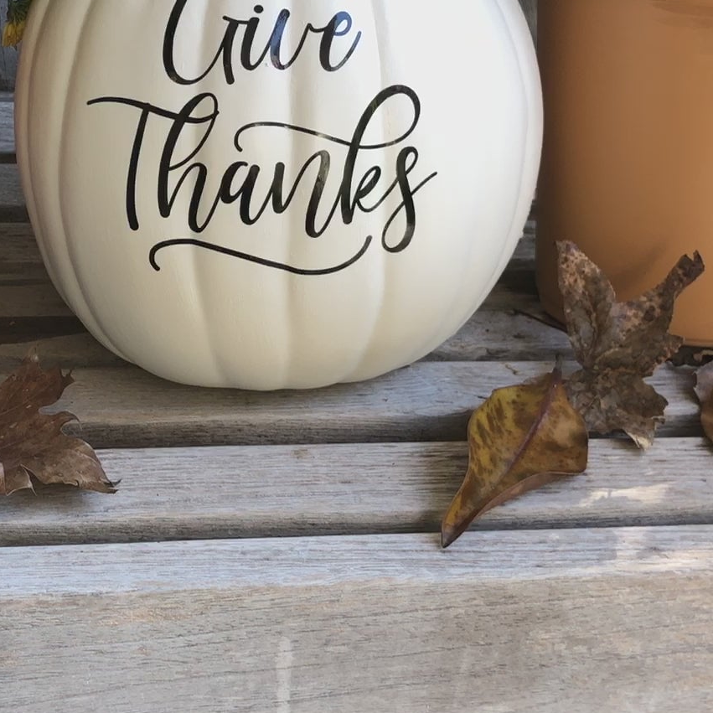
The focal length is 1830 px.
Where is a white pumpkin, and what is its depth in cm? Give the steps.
Pixel: (277, 127)
Edge pixels: (16, 122), (538, 131)
Apparent size = √((538 − 16)² + (131 − 122)²) = 522 px
Actual size ≈ 23.0 cm
Depth = focal length × actual size / apparent size = 1830 × 23.0 / 522 = 80.6 cm
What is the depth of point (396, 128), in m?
0.788
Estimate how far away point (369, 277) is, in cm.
80.9
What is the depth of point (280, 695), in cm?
74.0
